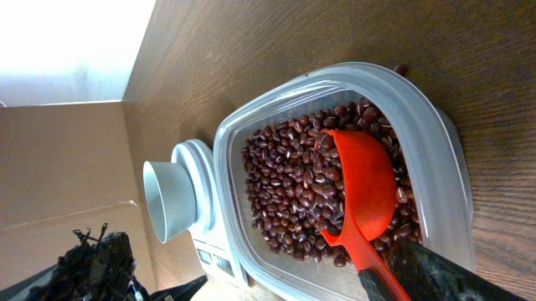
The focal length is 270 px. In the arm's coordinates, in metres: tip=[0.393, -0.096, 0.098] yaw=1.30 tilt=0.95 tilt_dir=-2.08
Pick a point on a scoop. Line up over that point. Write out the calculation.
Scoop: pixel (367, 168)
Going straight down, the gripper lands at: (419, 183)
Offset right in the picture ≈ 0.001 m
Offset up in the picture ≈ 0.019 m
Picture right, in the arm's axes = (cos(yaw), sin(yaw)) = (cos(1.30), sin(1.30)) = (0.267, 0.964)
Picture up, in the arm's axes = (-sin(yaw), cos(yaw)) = (-0.964, 0.267)
Move = offset right × picture right + offset up × picture up = 0.001 × (0.267, 0.964) + 0.019 × (-0.964, 0.267) = (-0.018, 0.006) m
Goal = tip + move = (0.393, -0.096) + (-0.018, 0.006) = (0.375, -0.090) m
Length of the move = √((-0.018)² + 0.006²) = 0.019 m
Lined up before the move (within 0.02 m)? 0.019 < 0.02, so yes
